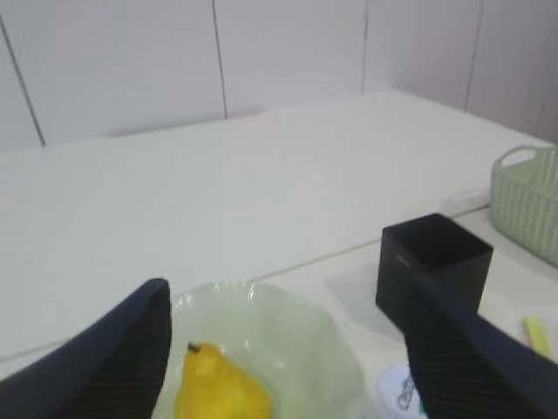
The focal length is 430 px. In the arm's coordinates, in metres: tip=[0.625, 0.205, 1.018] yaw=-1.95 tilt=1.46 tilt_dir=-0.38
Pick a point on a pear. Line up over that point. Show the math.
Pear: at (218, 390)
Spot straight below the gripper: below the image
Error right in the image ≈ -0.043 m
Error up in the image ≈ 0.114 m
Image right, in the arm's axes = (cos(yaw), sin(yaw)) = (cos(-1.95), sin(-1.95)) = (-0.370, -0.929)
Image up, in the arm's axes = (-sin(yaw), cos(yaw)) = (0.929, -0.370)
Move = error right × image right + error up × image up = -0.043 × (-0.370, -0.929) + 0.114 × (0.929, -0.370) = (0.122, -0.002) m
Target = tip + move = (0.625, 0.205) + (0.122, -0.002) = (0.747, 0.203) m
Distance to move = √(0.122² + (-0.002)²) = 0.122 m
Lined up already (within 0.02 m)? 0.122 ≥ 0.02, so no
